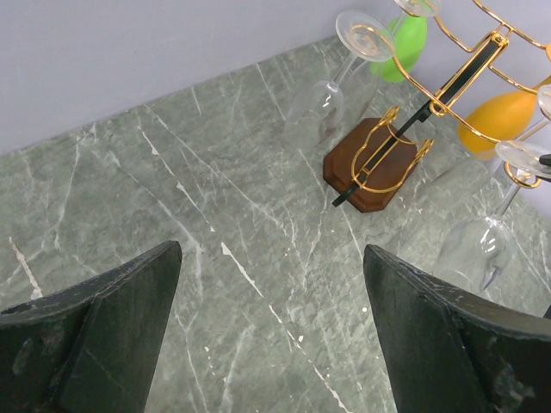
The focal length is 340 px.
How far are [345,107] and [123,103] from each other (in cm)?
34.9

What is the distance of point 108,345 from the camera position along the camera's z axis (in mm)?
88

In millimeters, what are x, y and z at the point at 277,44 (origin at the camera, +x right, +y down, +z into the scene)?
(6, -331, 674)

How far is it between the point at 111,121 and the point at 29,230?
20.2cm

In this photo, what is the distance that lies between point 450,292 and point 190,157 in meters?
0.50

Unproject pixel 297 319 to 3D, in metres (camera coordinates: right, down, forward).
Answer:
(0.032, 0.157, 0.477)

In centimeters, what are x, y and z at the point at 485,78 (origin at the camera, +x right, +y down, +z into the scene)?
(45.1, -27.8, 71.1)

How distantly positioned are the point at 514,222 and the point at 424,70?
403 mm

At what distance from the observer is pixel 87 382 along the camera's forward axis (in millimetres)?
78

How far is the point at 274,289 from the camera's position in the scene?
0.49 meters

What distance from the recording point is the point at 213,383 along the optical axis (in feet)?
1.36

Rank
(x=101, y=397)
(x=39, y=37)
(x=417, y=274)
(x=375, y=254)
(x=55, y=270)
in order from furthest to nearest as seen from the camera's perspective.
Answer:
(x=55, y=270)
(x=39, y=37)
(x=375, y=254)
(x=417, y=274)
(x=101, y=397)

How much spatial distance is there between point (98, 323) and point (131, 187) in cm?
45.0

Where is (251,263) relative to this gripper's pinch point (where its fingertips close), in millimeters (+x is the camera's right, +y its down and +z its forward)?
(-35, 62, 346)

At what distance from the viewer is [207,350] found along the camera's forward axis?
1.411 ft

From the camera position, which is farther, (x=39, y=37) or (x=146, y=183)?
(x=146, y=183)

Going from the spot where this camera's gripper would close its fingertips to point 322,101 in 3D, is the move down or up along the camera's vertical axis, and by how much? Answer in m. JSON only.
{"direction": "up", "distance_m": 0.155}

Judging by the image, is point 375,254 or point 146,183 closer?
point 375,254

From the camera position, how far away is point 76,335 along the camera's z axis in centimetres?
7.4

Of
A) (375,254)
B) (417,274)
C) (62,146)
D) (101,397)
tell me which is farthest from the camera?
(62,146)

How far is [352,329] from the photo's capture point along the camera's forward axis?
0.49 meters

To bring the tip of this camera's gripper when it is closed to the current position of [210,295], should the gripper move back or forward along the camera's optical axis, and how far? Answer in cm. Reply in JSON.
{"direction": "forward", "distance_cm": 31.0}

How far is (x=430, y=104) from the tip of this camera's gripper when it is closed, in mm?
290

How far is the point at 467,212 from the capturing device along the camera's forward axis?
2.145 ft

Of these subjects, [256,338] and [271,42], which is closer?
[256,338]

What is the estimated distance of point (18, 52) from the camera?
374 millimetres

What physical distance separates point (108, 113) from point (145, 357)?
1.686 ft
